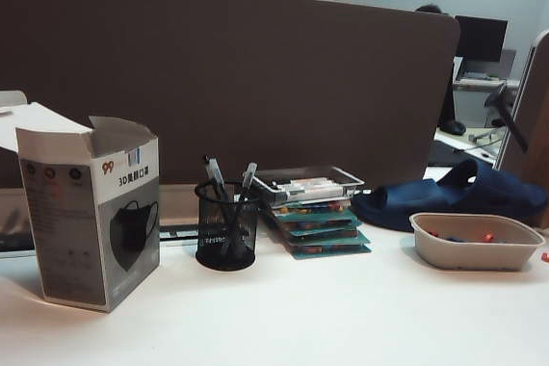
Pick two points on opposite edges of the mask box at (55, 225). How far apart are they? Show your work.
Physical span ≈ 22.5 cm
Opposite edges: (54, 113), (56, 303)
Span in the image = √((56 − 54)² + (303 − 113)²) = 190 px
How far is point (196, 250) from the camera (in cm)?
61.0
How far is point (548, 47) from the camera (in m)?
0.851
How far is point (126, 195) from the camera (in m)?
0.471
